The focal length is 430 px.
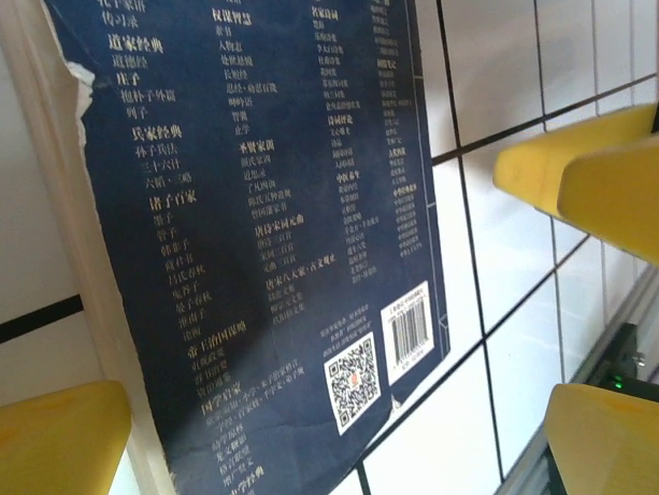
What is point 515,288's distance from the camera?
24.9cm

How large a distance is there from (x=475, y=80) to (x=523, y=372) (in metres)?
0.177

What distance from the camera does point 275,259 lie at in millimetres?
115

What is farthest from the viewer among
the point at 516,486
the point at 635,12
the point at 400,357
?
the point at 635,12

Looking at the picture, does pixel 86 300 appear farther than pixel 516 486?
No

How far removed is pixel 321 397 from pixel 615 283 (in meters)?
0.374

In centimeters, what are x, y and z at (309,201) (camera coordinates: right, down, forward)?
(-0.6, -1.3, 12.3)

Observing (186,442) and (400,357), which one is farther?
(400,357)

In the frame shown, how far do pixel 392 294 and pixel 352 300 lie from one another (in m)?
0.022

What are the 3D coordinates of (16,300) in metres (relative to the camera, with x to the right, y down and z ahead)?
(-0.066, 0.011, 0.090)

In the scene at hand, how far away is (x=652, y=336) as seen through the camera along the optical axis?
501mm

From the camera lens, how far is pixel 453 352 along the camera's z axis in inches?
8.10

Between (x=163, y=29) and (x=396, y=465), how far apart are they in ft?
0.590

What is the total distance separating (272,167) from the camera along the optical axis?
0.370ft

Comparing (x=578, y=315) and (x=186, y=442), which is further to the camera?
(x=578, y=315)

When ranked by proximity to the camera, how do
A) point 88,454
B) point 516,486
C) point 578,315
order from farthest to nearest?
point 578,315, point 516,486, point 88,454

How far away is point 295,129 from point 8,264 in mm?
74

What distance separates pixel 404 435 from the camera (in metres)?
0.185

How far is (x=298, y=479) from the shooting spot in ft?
0.419

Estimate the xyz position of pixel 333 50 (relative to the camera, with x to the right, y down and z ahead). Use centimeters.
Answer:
(0.1, -5.9, 12.7)

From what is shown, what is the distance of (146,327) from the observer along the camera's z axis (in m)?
0.092

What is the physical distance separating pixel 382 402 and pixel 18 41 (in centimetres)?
14.5

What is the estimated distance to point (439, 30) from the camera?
7.19 inches
